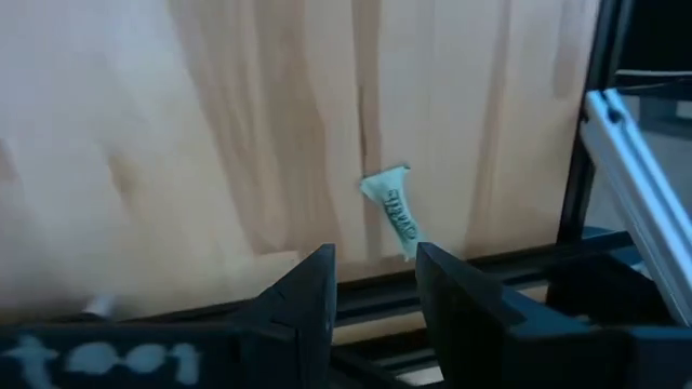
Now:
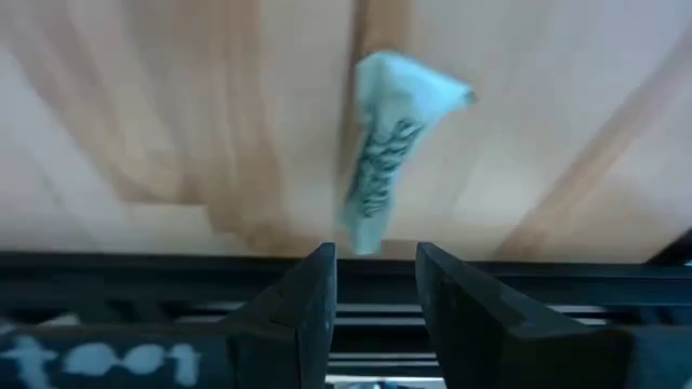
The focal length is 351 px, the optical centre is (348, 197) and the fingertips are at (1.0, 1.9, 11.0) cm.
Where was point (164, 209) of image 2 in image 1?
[275, 256]
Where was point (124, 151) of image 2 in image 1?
[261, 219]
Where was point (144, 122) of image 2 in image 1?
[273, 201]
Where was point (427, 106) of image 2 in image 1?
[391, 182]
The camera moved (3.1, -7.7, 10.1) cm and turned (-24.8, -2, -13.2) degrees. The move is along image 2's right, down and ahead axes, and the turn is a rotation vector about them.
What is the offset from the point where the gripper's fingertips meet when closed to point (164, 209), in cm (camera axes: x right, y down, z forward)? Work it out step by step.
Same point in image 1: (275, 256)
Lens distortion: small
With the camera's turn undone = (275, 256) rotated by (24.8, 2, 13.2) degrees = (292, 85)
Shift in x = 292 − 164 = 128 px
Pixels from centre = 292 − 348 = -56 px
Depth = (focal length × move right − pixels from centre × move ahead) / shift = (351 × 3.1 − (-56) × 10.1) / 128 = (1088.1 − (-565.6)) / 128 = 1653.7 / 128 = 12.9 cm
Right of the camera = (x − centre x) × depth / focal length = (164 − 348) × 12.9 / 351 = -6.8 cm
Down from the camera = (y − centre y) × depth / focal length = (209 − 197) × 12.9 / 351 = 0.4 cm
From the fingertips = (right, down, depth) − fingertips = (-6.8, 0.4, 12.9) − (1.0, 1.9, 11.0) = (-7.8, -1.5, 1.9) cm
If I closed now, would that point be between the fingertips? no
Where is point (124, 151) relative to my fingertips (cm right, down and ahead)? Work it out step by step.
Same point in image 1: (261, 219)
Lens distortion: small
With the camera's turn undone = (261, 219) rotated by (24.8, 2, 13.2) degrees = (283, 41)
Shift in x = 283 − 124 = 159 px
Pixels from centre = 283 − 348 = -65 px
Depth = (focal length × move right − pixels from centre × move ahead) / shift = (351 × 3.1 − (-65) × 10.1) / 159 = (1088.1 − (-656.5)) / 159 = 1744.6 / 159 = 11.0 cm
Right of the camera = (x − centre x) × depth / focal length = (124 − 348) × 11.0 / 351 = -7.0 cm
Down from the camera = (y − centre y) × depth / focal length = (151 − 197) × 11.0 / 351 = -1.4 cm
From the fingertips = (right, down, depth) − fingertips = (-7.0, -1.4, 11.0) − (1.0, 1.9, 11.0) = (-8.0, -3.3, 0.0) cm
If I closed now, would that point be between the fingertips? no
